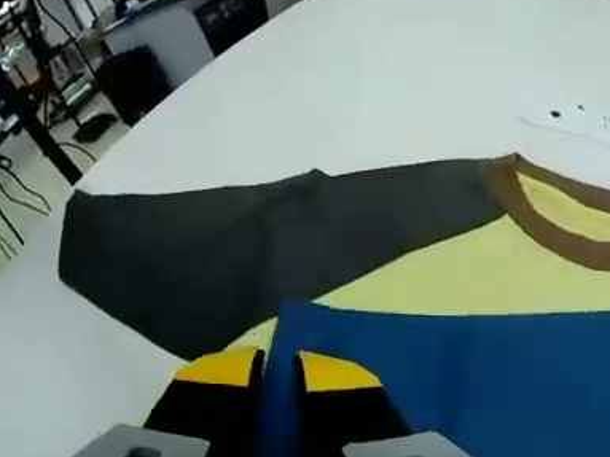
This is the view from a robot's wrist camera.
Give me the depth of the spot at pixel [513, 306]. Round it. roughly 15 cm
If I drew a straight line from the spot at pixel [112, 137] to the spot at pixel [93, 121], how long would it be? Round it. roughly 59 cm
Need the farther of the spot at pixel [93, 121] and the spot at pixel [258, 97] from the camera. the spot at pixel [93, 121]
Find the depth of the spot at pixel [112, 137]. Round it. roughly 228 cm
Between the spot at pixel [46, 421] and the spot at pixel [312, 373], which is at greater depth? the spot at pixel [46, 421]
